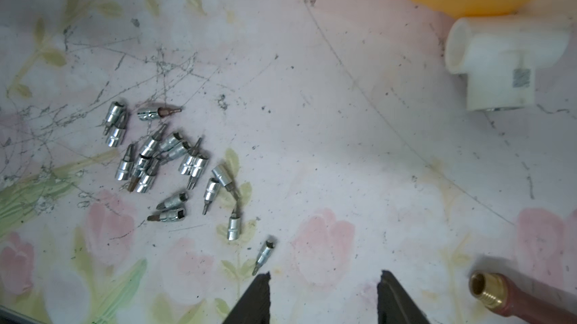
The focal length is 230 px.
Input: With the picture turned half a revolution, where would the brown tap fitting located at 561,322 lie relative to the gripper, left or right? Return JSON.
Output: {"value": "left"}
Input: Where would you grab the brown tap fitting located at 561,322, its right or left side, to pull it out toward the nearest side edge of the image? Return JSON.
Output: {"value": "right"}
